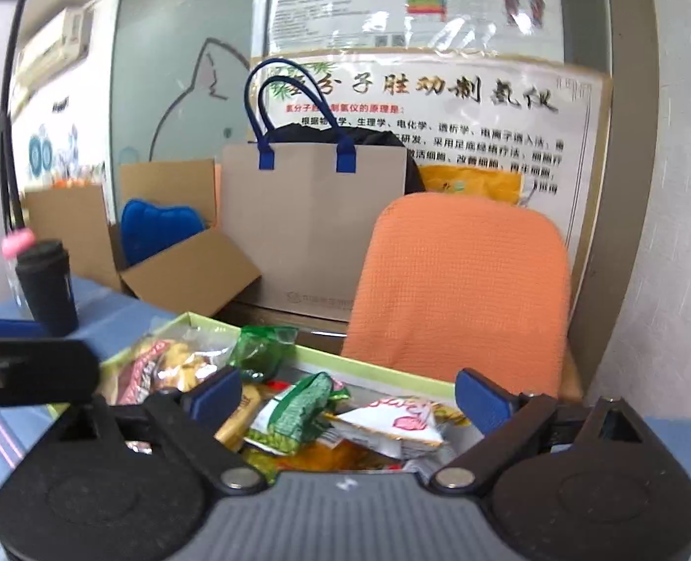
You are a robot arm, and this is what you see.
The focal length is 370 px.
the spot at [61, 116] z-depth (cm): 144
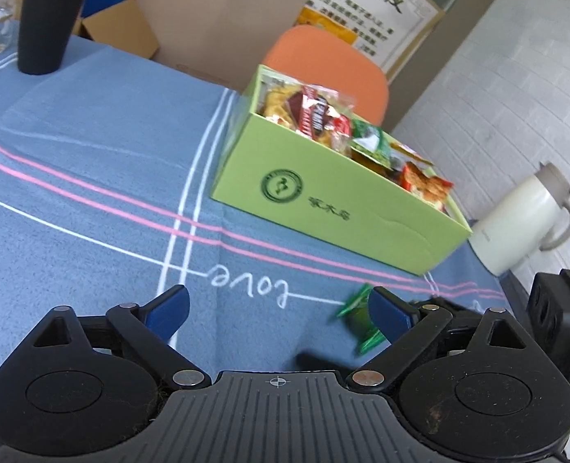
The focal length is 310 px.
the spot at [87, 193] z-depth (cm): 20
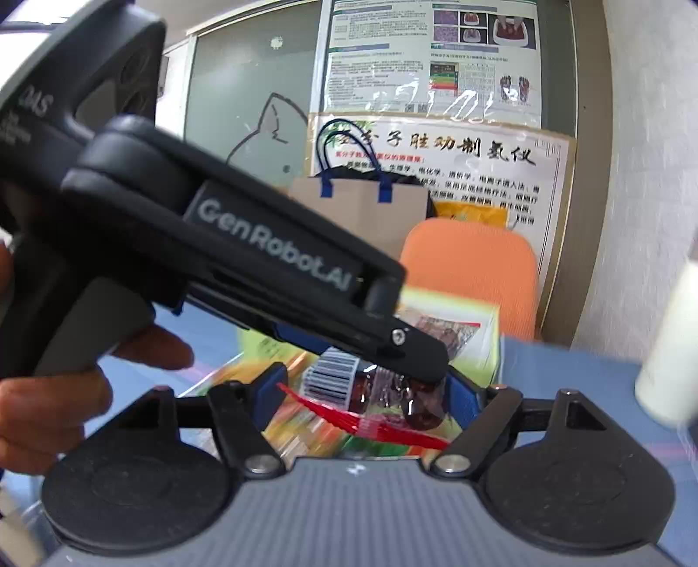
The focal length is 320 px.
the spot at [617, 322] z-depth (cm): 67
